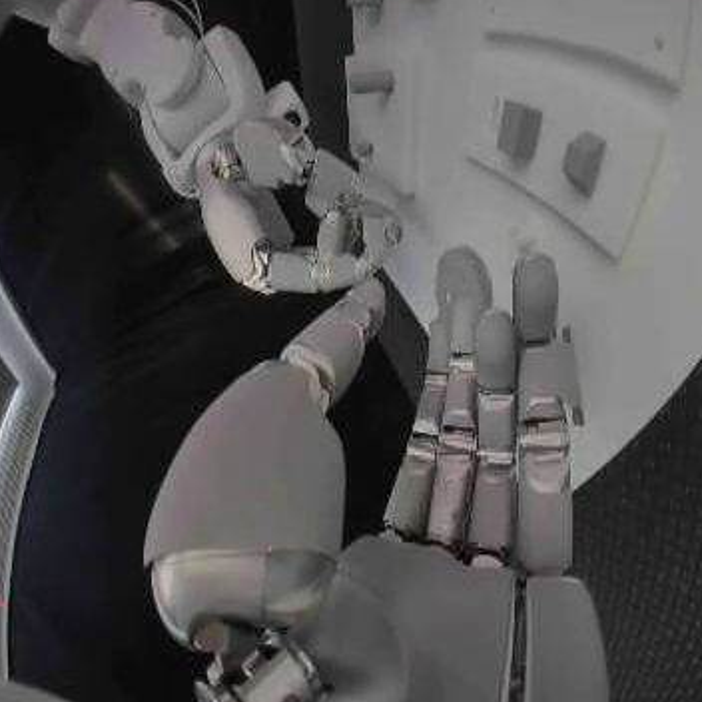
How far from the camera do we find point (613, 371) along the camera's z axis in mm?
100

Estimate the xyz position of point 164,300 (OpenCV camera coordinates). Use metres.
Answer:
(-0.923, -0.218, 1.184)

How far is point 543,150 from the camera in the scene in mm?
104

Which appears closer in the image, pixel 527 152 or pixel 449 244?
pixel 527 152

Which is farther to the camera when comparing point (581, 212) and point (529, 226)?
point (529, 226)

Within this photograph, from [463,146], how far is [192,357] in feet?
3.686

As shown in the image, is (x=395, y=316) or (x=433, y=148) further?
(x=395, y=316)

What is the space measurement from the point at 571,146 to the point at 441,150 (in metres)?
0.121

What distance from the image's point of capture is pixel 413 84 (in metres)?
0.184

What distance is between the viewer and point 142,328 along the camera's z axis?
1198mm

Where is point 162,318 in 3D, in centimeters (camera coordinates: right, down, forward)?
(-95.2, -15.0, 120.7)

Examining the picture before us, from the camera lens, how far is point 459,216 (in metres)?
0.190

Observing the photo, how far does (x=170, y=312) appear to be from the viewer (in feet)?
3.995

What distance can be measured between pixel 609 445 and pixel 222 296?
1.356 m

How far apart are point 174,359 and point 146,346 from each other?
0.254 meters

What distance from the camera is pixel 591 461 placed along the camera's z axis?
119 mm

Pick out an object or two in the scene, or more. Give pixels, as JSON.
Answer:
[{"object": "board", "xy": [687, 26]}]

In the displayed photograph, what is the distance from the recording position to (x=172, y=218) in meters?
0.982
